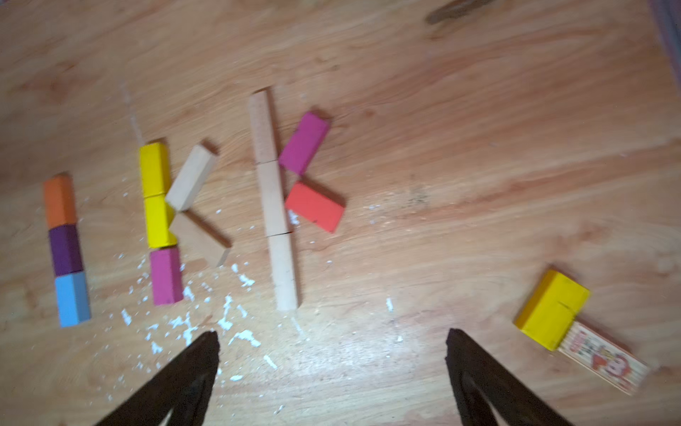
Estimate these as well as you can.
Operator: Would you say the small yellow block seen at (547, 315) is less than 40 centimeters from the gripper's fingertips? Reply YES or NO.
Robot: YES
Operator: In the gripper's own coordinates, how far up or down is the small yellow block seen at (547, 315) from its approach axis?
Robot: 3.4 inches down
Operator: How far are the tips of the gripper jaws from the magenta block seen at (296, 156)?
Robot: 7.9 inches
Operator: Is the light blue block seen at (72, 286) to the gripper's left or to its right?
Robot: left
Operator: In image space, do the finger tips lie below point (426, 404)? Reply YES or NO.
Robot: NO
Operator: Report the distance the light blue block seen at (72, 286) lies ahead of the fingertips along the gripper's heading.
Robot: 6.7 inches
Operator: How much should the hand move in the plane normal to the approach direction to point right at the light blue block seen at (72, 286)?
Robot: 13.6 inches left, 5.4 inches down
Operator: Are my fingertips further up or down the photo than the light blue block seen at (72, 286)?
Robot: down
